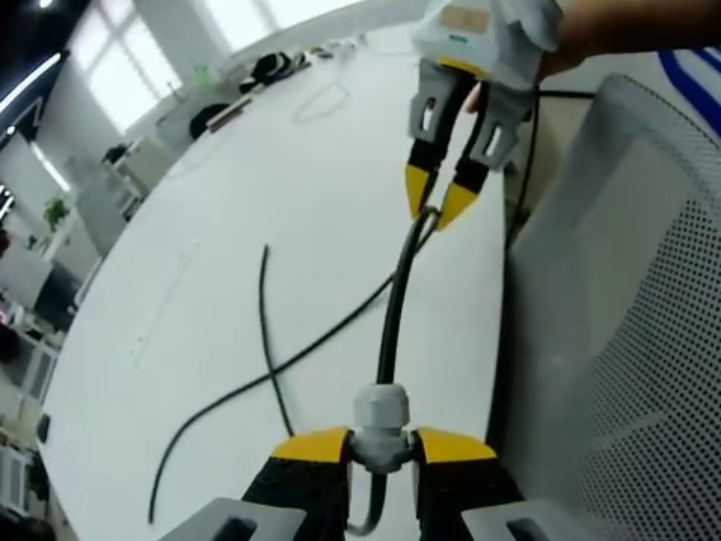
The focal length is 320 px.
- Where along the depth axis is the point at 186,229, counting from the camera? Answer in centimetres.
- 67.2 cm.
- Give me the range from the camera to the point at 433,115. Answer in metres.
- Approximately 0.208 m.
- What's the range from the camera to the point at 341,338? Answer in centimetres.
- 35.1 cm from the camera.
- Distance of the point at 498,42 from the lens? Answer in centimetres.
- It's about 11.3 cm away.
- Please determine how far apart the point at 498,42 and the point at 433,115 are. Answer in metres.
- Best guess: 0.095 m.
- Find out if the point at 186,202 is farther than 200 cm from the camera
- No.
